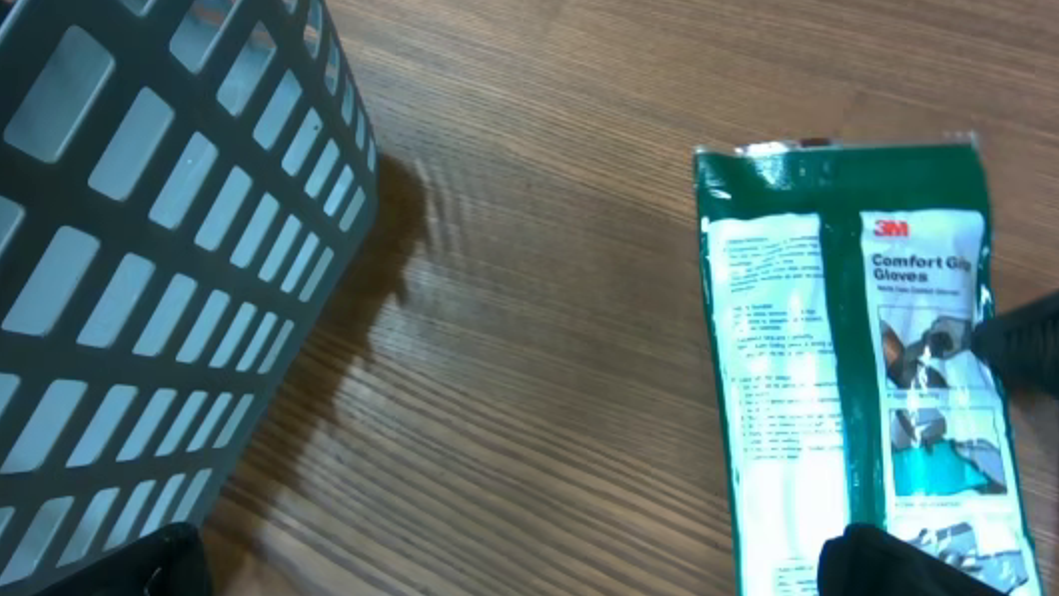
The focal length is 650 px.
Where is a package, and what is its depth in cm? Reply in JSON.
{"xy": [844, 369], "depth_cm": 29.2}
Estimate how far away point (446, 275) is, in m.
0.337
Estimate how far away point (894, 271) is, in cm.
29.9
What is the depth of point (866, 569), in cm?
8.8
